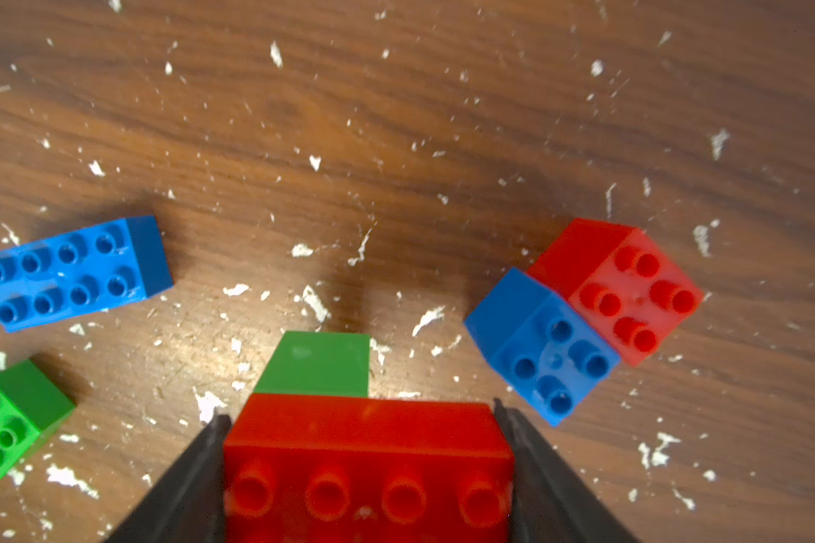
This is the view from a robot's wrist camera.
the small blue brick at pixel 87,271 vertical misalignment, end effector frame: 0.007 m up.
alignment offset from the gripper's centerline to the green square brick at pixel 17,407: 0.144 m to the left, 0.045 m down.
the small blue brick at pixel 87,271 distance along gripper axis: 0.061 m.
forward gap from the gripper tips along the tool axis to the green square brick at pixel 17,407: 0.044 m.
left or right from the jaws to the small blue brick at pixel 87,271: Left.
